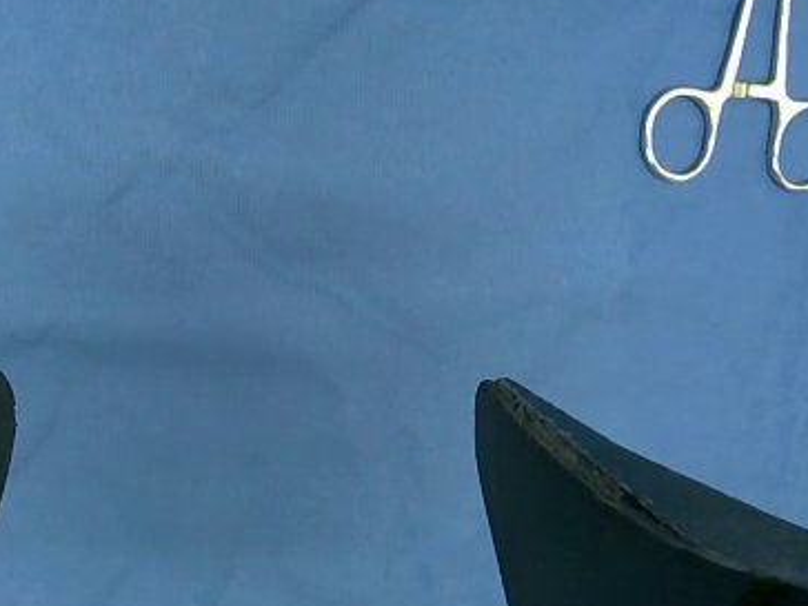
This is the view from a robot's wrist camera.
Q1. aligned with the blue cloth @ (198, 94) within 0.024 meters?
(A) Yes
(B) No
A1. (B) No

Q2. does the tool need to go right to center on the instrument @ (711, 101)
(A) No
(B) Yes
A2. (B) Yes

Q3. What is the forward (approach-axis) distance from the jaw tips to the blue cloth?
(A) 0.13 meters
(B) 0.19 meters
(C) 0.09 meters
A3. (A) 0.13 meters

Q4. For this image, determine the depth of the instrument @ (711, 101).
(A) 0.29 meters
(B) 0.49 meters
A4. (A) 0.29 meters

